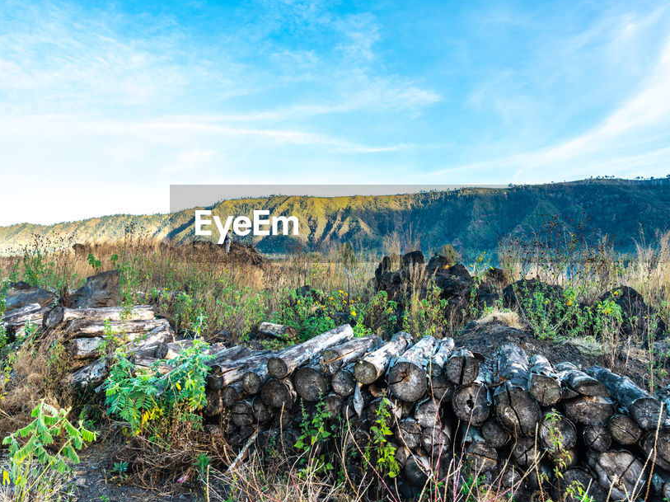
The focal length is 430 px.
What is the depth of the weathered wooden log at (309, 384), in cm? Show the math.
Edges: (309, 365), (309, 402)
Physical size ~ 27.8 cm
Apparent size = 402 - 365 = 37 px
Distance = focal length * physical size / apparent size = 430 * 27.8 / 37 = 323.1 cm
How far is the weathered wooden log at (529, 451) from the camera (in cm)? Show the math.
Edges: (510, 454), (543, 454)
Physical size ~ 21.0 cm
Apparent size = 543 - 510 = 33 px
Distance = focal length * physical size / apparent size = 430 * 21.0 / 33 = 273.6 cm
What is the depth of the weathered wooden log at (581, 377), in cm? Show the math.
Edges: (555, 364), (606, 396)
Physical size ~ 37.7 cm
Apparent size = sqrt((606 - 555)**2 + (396 - 364)**2) = 60 px
Distance = focal length * physical size / apparent size = 430 * 37.7 / 60 = 270.2 cm
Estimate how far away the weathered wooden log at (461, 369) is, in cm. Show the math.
Edges: (461, 347), (461, 385)
Physical size ~ 26.3 cm
Apparent size = 385 - 347 = 38 px
Distance = focal length * physical size / apparent size = 430 * 26.3 / 38 = 297.6 cm
